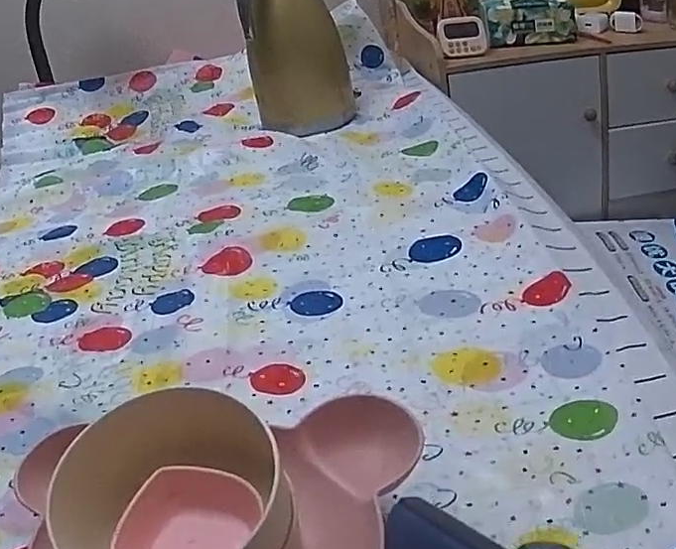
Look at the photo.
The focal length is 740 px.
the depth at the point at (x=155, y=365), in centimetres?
About 58.6 cm.
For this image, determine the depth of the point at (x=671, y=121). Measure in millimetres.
The depth is 1237 mm.
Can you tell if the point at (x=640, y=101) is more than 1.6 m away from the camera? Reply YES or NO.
NO
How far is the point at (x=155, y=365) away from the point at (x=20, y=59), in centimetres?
Estimated: 99.1 cm.
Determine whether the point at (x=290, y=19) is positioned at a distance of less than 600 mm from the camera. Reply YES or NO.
NO
